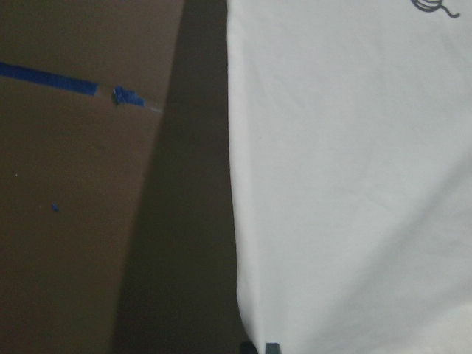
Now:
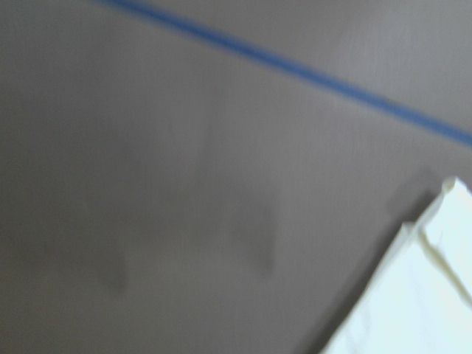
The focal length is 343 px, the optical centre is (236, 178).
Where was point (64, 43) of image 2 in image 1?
out of view
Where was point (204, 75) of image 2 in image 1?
out of view
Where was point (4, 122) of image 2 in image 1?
out of view
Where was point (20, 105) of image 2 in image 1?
out of view
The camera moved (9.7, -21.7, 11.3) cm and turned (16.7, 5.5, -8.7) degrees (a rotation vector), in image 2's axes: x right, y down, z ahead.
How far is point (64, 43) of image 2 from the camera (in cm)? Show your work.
In image 1: out of view, so can't triangulate
Depth by eye ≈ 20.4 cm
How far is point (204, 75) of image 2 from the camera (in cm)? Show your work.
In image 1: out of view, so can't triangulate
Depth by eye ≈ 21.4 cm
